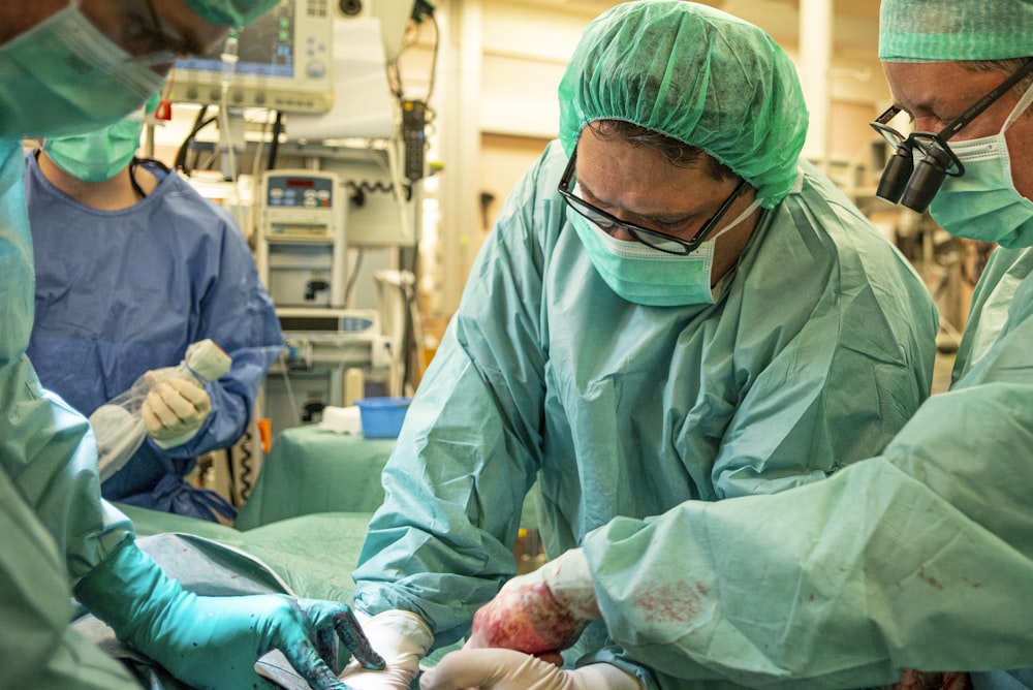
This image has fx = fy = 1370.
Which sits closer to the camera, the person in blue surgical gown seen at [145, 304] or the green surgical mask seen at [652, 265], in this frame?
the green surgical mask
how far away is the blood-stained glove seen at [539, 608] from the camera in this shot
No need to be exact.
approx. 117 cm
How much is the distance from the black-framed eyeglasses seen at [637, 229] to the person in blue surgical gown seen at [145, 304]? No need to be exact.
approx. 93 cm
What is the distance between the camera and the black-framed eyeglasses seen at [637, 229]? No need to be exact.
approx. 128 cm
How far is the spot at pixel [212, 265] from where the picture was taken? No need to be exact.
approx. 201 cm
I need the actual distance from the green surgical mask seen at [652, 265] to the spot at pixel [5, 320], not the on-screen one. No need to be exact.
approx. 58 cm
